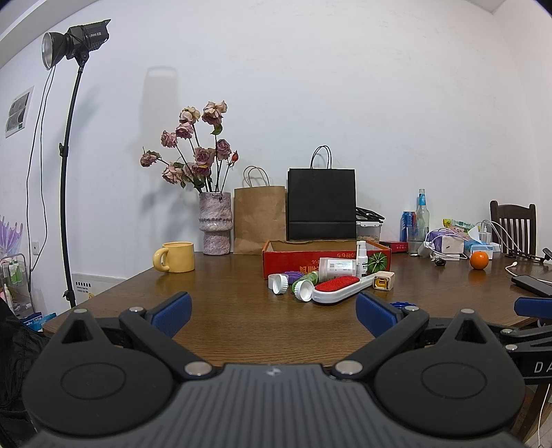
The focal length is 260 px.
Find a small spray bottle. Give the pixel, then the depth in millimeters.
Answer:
[361, 259], 578 millimeters

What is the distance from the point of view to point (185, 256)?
68.7 cm

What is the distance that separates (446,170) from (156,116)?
139.4cm

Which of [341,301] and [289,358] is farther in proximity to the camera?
[341,301]

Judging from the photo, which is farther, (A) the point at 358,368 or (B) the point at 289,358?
(B) the point at 289,358

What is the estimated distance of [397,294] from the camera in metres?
0.475

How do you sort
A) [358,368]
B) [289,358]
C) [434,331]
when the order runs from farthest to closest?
[289,358] → [434,331] → [358,368]

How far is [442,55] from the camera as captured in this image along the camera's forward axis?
94.7 cm

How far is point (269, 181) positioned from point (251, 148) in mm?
162

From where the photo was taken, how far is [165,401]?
0.044 metres

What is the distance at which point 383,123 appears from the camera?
1.003 m

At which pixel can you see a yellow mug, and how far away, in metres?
[176, 257], 0.672 metres

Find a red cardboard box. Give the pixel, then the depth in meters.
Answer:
(293,264), 0.607 meters

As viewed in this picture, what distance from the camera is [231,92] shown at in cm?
101.6

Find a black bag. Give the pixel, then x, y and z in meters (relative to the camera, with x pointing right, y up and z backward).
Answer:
(321, 205), at (0.169, 0.091, -0.934)

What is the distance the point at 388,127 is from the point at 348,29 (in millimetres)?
568

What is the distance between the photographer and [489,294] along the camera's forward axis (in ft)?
1.311

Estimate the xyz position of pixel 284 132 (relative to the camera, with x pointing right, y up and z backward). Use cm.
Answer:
(4.0, 40.9, -102.3)

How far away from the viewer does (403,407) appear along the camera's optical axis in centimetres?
4.1

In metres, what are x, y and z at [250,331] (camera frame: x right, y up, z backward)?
(-0.035, -0.146, -0.352)

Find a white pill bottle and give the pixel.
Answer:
(336, 267)

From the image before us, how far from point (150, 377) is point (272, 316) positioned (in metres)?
0.371

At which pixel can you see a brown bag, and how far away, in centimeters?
[259,219], 98.8 centimeters
